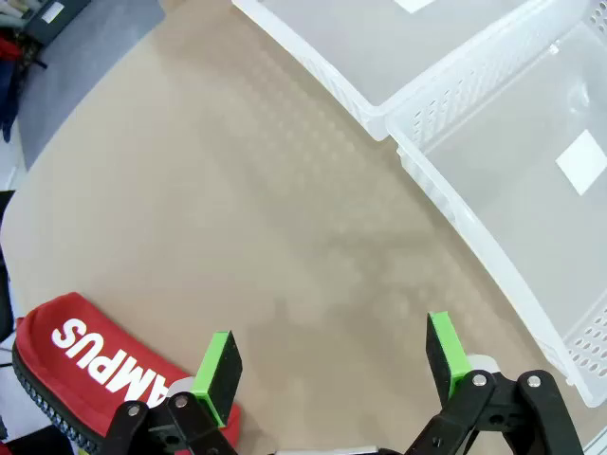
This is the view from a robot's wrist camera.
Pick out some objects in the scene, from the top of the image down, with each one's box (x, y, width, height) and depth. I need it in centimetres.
1. white plastic basket: [232, 0, 293, 140]; 25.3 cm
2. white plastic basket: [388, 0, 219, 407]; 22.4 cm
3. red pencil case: [12, 293, 228, 161]; 22.5 cm

